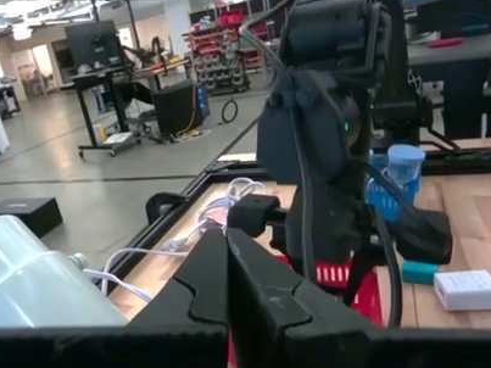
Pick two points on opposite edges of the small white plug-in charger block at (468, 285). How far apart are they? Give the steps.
Physical size ≈ 3.8 cm
Endpoints: (468, 271), (469, 310)
Apparent size = sqrt((469 - 468)^2 + (310 - 271)^2) = 39 px
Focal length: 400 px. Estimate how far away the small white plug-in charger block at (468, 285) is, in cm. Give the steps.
Depth = focal length * physical size / apparent size = 400 * 3.8 / 39 = 39.0 cm
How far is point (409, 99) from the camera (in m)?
0.621
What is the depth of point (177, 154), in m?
3.994
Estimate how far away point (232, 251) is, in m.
0.090
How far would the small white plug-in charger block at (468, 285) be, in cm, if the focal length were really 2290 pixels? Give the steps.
Depth = focal length * physical size / apparent size = 2290 * 3.8 / 39 = 223.1 cm
